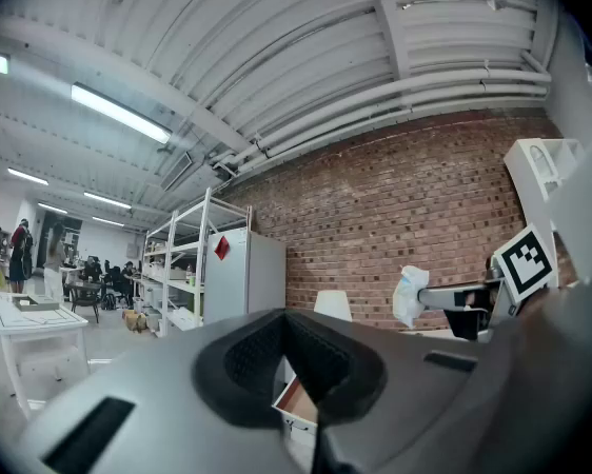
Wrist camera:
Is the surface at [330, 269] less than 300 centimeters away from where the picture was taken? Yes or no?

Yes

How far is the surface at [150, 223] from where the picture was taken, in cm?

Around 378.5 centimeters.

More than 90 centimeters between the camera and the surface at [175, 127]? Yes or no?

Yes

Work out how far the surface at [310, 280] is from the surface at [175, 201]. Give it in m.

roughly 3.656 meters

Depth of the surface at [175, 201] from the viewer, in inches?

Depth: 123.1 inches.

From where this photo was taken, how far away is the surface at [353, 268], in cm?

I'd estimate 127.2 centimeters.

